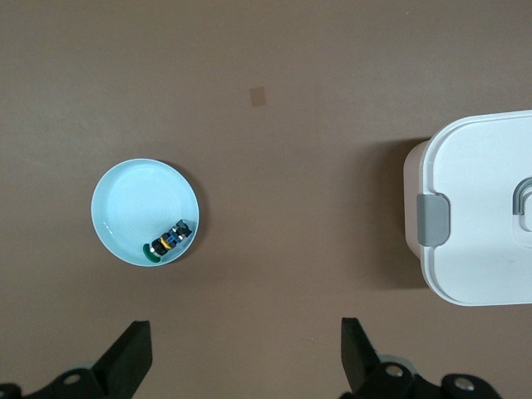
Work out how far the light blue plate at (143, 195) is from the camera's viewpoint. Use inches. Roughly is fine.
22 inches
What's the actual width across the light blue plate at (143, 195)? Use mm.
185 millimetres
